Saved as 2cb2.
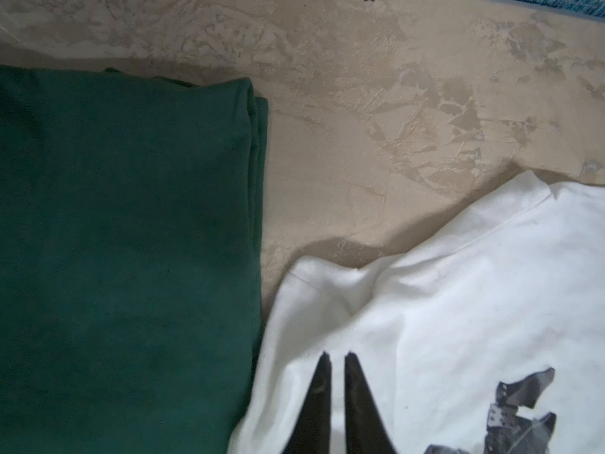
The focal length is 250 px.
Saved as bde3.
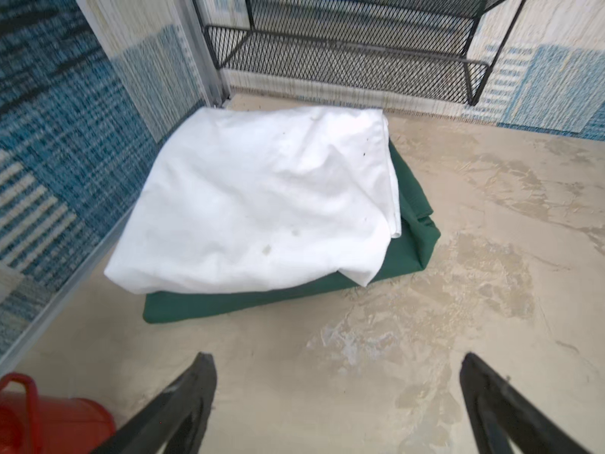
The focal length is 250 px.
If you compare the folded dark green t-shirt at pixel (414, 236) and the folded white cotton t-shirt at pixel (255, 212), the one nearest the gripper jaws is the folded white cotton t-shirt.
